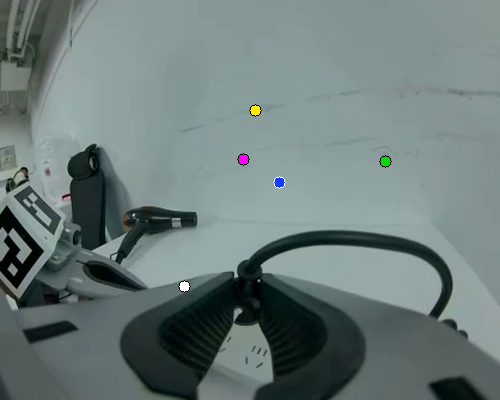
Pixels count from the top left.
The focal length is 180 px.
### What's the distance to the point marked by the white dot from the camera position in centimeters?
Around 8.8 cm.

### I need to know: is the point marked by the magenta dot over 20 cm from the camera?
Yes.

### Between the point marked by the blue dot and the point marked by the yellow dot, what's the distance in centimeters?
Approximately 19.9 cm.

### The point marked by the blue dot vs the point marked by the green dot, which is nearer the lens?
Going with the point marked by the green dot.

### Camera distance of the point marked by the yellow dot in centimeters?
Approximately 43.7 cm.

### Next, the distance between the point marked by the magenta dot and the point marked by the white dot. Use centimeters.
The distance is about 43.4 cm.

